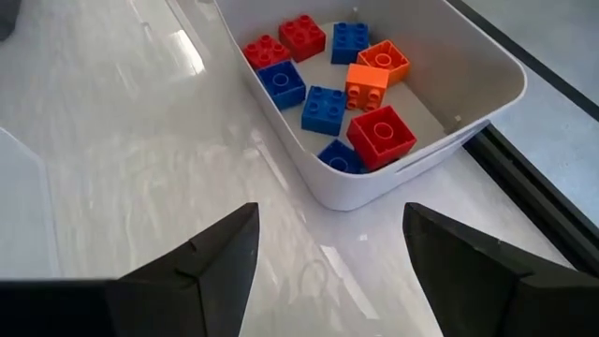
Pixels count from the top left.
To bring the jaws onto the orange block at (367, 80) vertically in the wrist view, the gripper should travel 37 millimeters up.
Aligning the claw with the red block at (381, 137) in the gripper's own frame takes 41 millimeters to the right and 6 millimeters up.
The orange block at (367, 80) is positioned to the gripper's right.
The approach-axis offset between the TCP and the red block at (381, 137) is 93 millimeters.
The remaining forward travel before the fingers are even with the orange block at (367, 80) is 150 millimeters.
